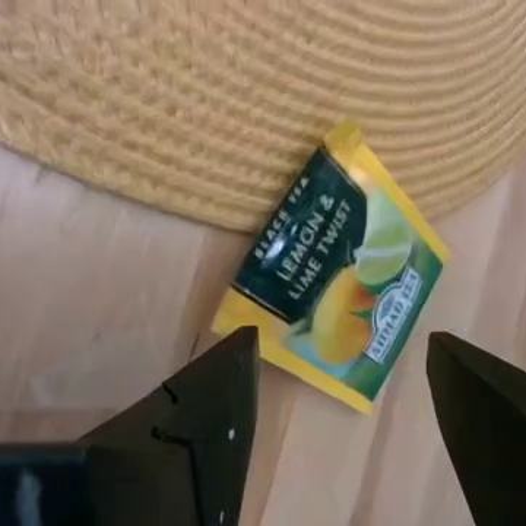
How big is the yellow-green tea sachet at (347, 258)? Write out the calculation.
Real size ≈ 6.3 cm
Endpoints: (287, 370), (392, 178)
Size in the image = √((392 − 287)² + (370 − 178)²) = 219 px
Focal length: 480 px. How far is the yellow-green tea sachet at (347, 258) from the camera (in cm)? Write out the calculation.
Distance from the camera = focal length × real size ÷ size in the image = 480 × 6.3 ÷ 219 = 13.8 cm
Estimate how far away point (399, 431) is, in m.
0.181
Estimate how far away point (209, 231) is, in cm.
11.5
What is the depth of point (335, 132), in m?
0.130
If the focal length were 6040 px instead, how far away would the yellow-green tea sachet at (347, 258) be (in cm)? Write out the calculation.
Distance from the camera = focal length × real size ÷ size in the image = 6040 × 6.3 ÷ 219 = 173.8 cm
